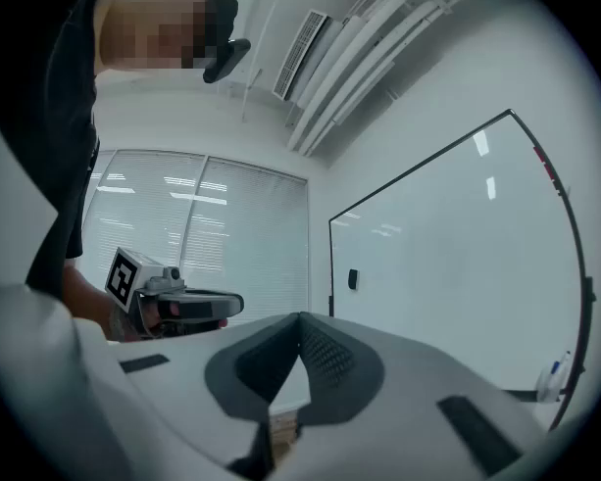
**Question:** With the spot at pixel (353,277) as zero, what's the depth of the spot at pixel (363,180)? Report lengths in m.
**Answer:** 0.44

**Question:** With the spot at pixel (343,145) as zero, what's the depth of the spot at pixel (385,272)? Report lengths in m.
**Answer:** -0.92

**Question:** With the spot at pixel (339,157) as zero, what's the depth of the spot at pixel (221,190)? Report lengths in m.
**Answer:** -0.38

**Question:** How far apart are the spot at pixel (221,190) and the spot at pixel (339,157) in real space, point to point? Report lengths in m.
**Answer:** 1.40

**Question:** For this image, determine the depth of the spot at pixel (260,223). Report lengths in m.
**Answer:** 1.35

